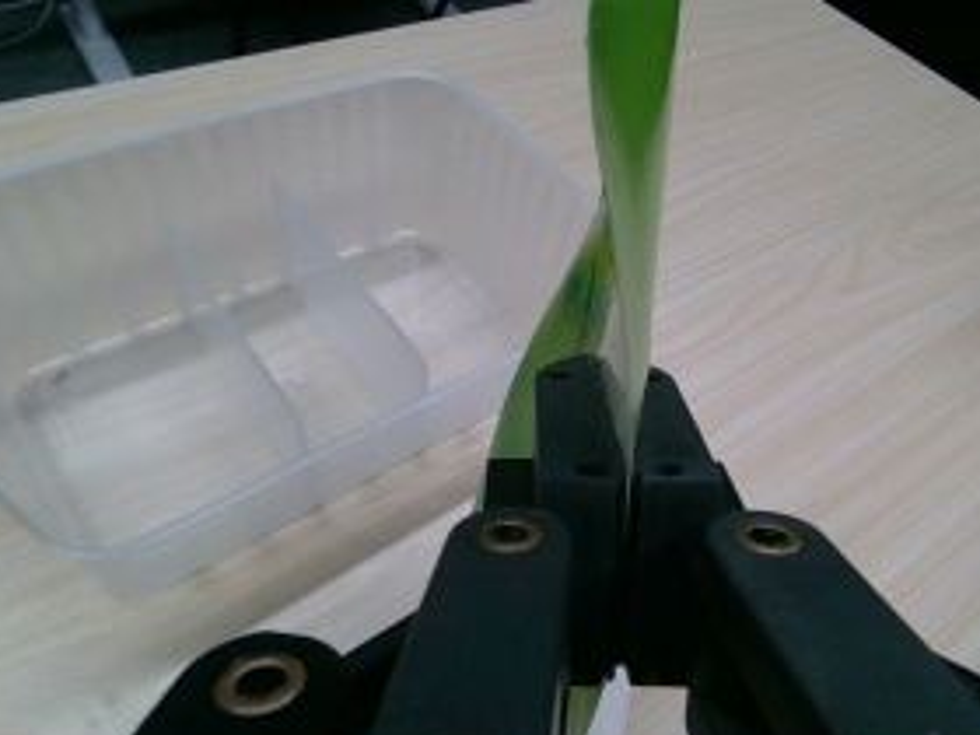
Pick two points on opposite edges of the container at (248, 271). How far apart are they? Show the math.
True size: about 16.1 cm
Endpoints: (184, 126), (345, 487)
Apparent size = sqrt((345 - 184)^2 + (487 - 126)^2) = 395 px
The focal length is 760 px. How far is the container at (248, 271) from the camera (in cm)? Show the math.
Distance from the camera = focal length * true size / apparent size = 760 * 16.1 / 395 = 31.0 cm
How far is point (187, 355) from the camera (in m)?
0.351
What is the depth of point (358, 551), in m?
0.309
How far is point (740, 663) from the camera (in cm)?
6.8
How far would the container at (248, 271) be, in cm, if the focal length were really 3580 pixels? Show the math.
Distance from the camera = focal length * true size / apparent size = 3580 * 16.1 / 395 = 145.9 cm
